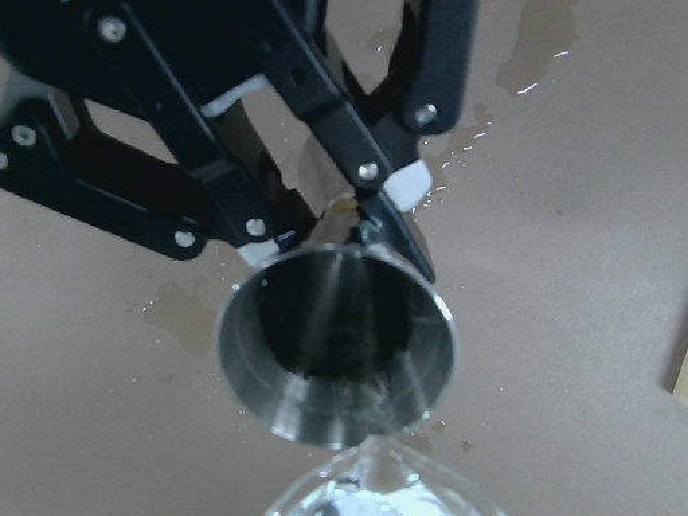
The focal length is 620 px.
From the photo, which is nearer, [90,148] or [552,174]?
[90,148]

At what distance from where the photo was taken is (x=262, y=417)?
14.1cm

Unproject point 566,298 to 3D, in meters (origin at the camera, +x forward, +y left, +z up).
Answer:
(0.371, -0.130, -0.024)

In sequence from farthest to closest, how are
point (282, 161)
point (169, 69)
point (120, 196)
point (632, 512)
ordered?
1. point (632, 512)
2. point (282, 161)
3. point (120, 196)
4. point (169, 69)

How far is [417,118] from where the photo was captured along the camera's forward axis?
0.519ft

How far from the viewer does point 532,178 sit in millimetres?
351

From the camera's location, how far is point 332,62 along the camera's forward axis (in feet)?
0.508

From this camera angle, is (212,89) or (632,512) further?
(632,512)

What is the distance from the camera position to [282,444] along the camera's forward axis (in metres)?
0.384

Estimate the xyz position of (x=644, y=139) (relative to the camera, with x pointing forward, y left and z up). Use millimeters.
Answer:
(349, -165, 65)

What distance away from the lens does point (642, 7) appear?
0.332 m

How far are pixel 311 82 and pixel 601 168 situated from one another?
0.835ft

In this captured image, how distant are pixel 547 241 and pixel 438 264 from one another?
0.207 feet

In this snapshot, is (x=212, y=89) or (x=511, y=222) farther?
(x=511, y=222)

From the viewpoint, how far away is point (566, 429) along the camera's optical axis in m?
0.393

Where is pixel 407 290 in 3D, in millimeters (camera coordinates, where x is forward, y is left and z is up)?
(149, -15, -8)

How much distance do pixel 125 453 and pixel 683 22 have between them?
40.1 cm

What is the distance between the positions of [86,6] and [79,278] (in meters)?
0.244

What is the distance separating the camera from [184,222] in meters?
0.172

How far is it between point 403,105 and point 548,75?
0.213 meters

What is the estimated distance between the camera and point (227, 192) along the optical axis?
0.545 ft

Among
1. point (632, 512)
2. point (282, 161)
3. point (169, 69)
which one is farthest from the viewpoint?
point (632, 512)

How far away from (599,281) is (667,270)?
0.129 feet
